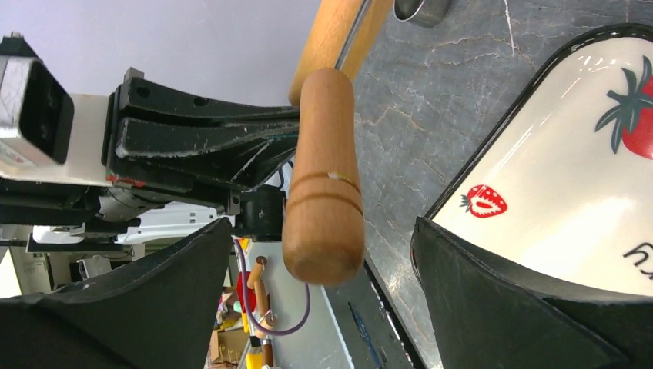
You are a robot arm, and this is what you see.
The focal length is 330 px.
[request] How far is the wooden handle at (323, 236) away from the strawberry-print tray at (545, 200)?
[reply] 22.6 cm
[request] Edge to edge, how wide is the wooden handle at (323, 236)?
[reply] 2.5 cm
[request] Which lies at a shorter distance from the camera: the wooden handle at (323, 236) or the strawberry-print tray at (545, 200)?
[reply] the wooden handle
